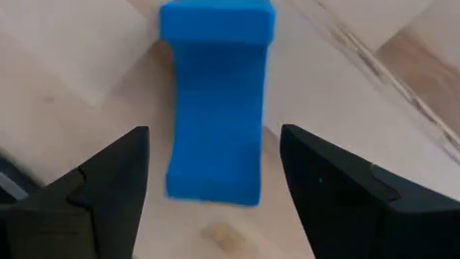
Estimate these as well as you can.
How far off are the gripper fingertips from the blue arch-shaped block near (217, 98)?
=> 1.4 cm
